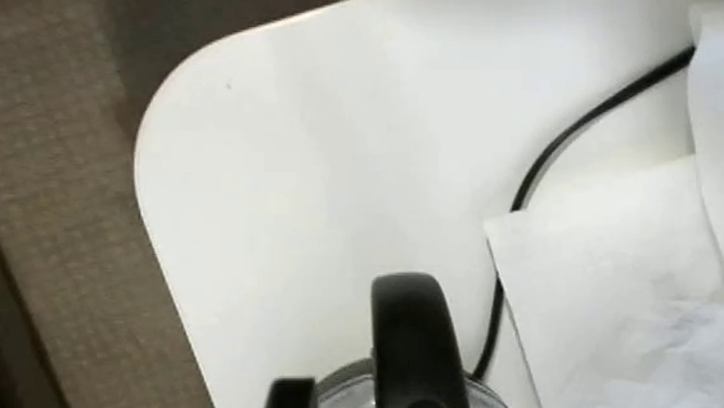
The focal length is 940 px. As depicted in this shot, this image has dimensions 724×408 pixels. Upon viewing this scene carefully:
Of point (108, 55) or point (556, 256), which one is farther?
point (108, 55)

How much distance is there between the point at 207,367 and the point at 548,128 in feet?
0.78

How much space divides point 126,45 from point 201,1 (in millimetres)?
109

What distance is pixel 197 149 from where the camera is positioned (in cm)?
52.5

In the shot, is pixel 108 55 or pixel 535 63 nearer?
pixel 535 63

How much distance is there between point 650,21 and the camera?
51.9 cm

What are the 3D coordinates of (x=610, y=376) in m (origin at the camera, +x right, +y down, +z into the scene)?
(0.147, 0.102, 0.546)

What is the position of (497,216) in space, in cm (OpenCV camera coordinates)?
(7.7, 0.8, 53.7)

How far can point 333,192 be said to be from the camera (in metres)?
0.53

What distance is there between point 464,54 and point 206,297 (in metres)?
0.20

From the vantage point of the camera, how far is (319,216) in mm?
534

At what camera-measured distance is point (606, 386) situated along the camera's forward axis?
547mm

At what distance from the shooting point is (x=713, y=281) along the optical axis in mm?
537

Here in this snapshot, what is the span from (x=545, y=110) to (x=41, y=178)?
89.3 cm

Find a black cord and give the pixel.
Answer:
[648, 80]

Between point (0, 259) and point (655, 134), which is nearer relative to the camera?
point (655, 134)

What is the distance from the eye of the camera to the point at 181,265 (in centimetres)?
53.8

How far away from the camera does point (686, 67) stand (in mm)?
525
